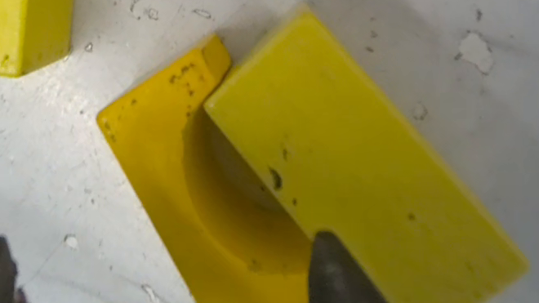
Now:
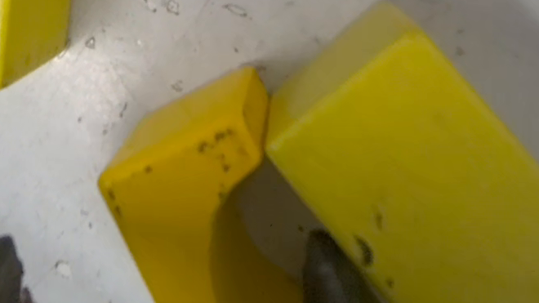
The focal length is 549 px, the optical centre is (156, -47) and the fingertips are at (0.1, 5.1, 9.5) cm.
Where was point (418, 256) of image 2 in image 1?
[313, 179]
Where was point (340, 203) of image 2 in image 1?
[258, 143]
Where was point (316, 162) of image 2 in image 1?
[239, 112]
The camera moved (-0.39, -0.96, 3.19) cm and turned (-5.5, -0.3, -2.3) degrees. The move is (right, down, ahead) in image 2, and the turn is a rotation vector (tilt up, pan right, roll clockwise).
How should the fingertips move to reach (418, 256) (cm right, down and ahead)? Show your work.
In image 1: (313, 179)
Lens distortion: small
Corrected for the turn = (313, 179) rotated by (5.5, 0.3, 2.3) degrees = (303, 126)
Parallax in y = 126 - 256 = -130 px
Pixels from centre = 126 - (-47) = 173 px
Depth = (focal length * move down - pixels from centre * move ahead) / parallax = (549 * (-0.96) - 173 * 3.19) / (-130) = (-527.04 - 551.87) / (-130) = -1078.91 / (-130) = 8.3 cm
Right of the camera ≈ 4.0 cm
Down from the camera ≈ 4.3 cm
Offset = (right, down, depth) - fingertips = (4.0, 4.3, 8.3) - (0.1, 5.1, 9.5) = (3.9, -0.8, -1.2) cm
Is that point where the fingertips would close? maybe
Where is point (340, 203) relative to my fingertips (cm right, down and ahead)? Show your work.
In image 1: (258, 143)
Lens distortion: small
Corrected for the turn = (258, 143) rotated by (5.5, 0.3, 2.3) degrees = (252, 90)
Parallax in y = 90 - 203 = -113 px
Pixels from centre = 90 - (-47) = 137 px
Depth = (focal length * move down - pixels from centre * move ahead) / parallax = (549 * (-0.96) - 137 * 3.19) / (-113) = (-527.04 - 437.03) / (-113) = -964.07 / (-113) = 8.5 cm
Right of the camera ≈ 2.9 cm
Down from the camera ≈ 3.6 cm
Offset = (right, down, depth) - fingertips = (2.9, 3.6, 8.5) - (0.1, 5.1, 9.5) = (2.8, -1.5, -1.0) cm
Is that point where the fingertips would close? maybe
